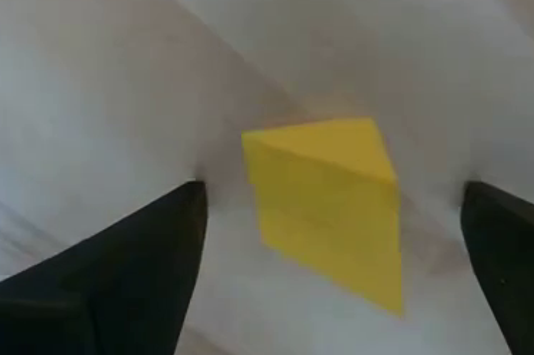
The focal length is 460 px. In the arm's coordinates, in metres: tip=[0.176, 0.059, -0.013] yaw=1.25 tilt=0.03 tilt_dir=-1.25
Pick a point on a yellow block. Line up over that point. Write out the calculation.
Yellow block: at (329, 204)
Where the gripper would land: (337, 201)
Offset right in the picture ≈ -0.003 m
Offset up in the picture ≈ 0.001 m
Picture right, in the arm's axes = (cos(yaw), sin(yaw)) = (cos(1.25), sin(1.25)) = (0.315, 0.949)
Picture up, in the arm's axes = (-sin(yaw), cos(yaw)) = (-0.949, 0.315)
Move = offset right × picture right + offset up × picture up = -0.003 × (0.315, 0.949) + 0.001 × (-0.949, 0.315) = (-0.002, -0.003) m
New position = tip + move = (0.176, 0.059) + (-0.002, -0.003) = (0.174, 0.056) m
Length of the move = √((-0.002)² + (-0.003)²) = 0.004 m
Lined up before the move (within 0.02 m)? 0.004 < 0.02, so yes
